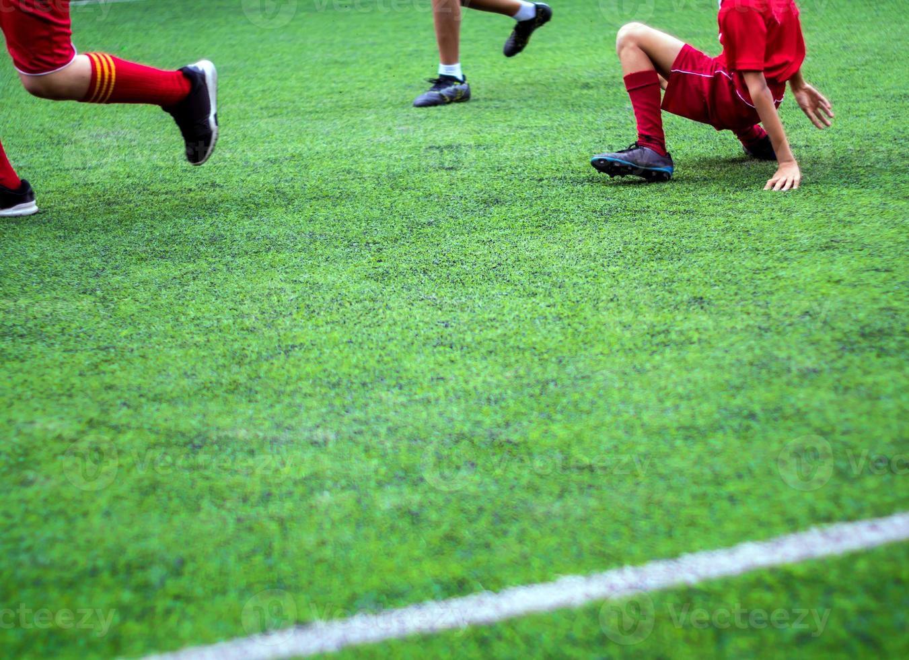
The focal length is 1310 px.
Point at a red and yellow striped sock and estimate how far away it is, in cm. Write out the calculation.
Pixel: (132, 83)
Edge pixels: (92, 77), (188, 90)
Span in pixels = sqrt((188 - 92)^2 + (90 - 77)^2) = 97 px
True span: about 23.4 cm
Depth = focal length * true span / span in pixels = 1310 * 23.4 / 97 = 316.0 cm
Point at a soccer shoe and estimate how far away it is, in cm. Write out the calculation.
Pixel: (198, 111)
Edge pixels: (196, 163), (201, 60)
Span in pixels = sqrt((201 - 196)^2 + (163 - 60)^2) = 103 px
True span: about 25.8 cm
Depth = focal length * true span / span in pixels = 1310 * 25.8 / 103 = 328.1 cm
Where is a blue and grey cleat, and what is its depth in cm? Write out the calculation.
Pixel: (636, 163)
Edge pixels: (590, 160), (675, 168)
Span in pixels = sqrt((675 - 590)^2 + (168 - 160)^2) = 85 px
True span: about 20.9 cm
Depth = focal length * true span / span in pixels = 1310 * 20.9 / 85 = 322.1 cm
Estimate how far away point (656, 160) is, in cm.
325.5
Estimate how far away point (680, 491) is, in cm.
212.6
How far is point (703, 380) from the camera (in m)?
2.34
